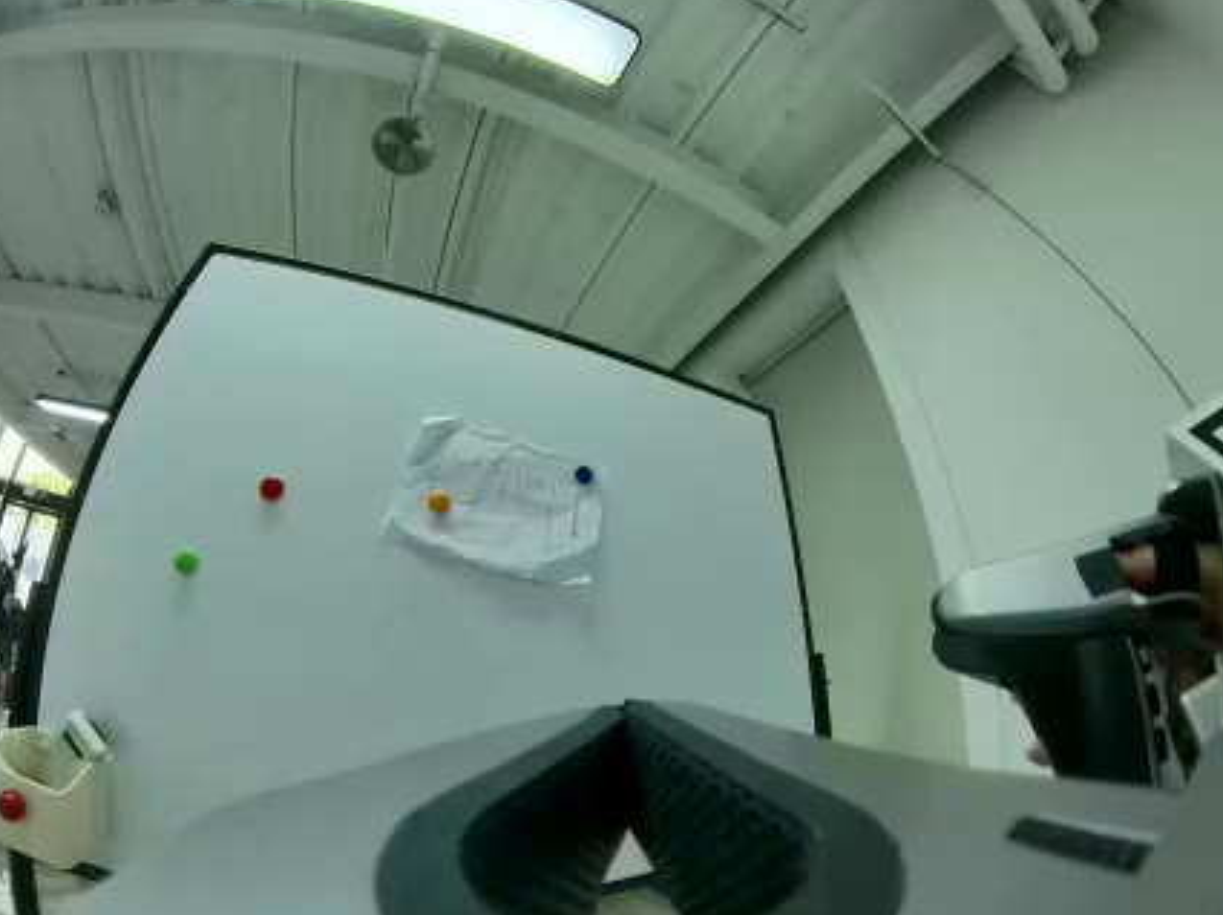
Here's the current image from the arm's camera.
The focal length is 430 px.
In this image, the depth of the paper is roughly twenty-four inches.
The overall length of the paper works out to twelve inches.
